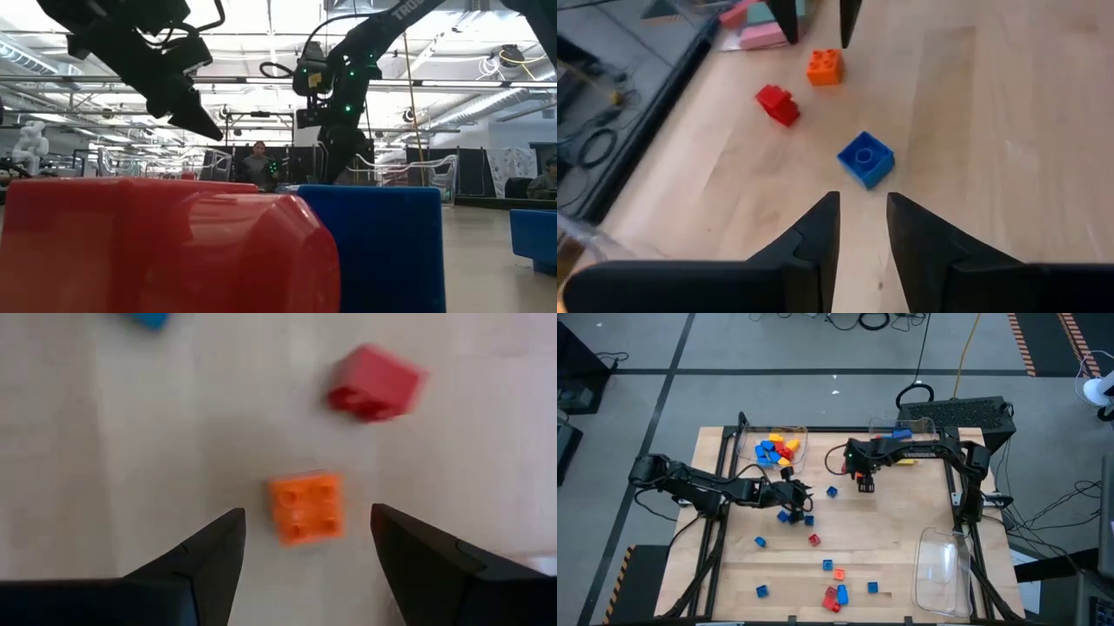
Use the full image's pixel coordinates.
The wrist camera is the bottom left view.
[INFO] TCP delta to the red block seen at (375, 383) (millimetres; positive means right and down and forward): [+29, -48, +27]
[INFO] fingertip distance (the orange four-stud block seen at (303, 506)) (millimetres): 22
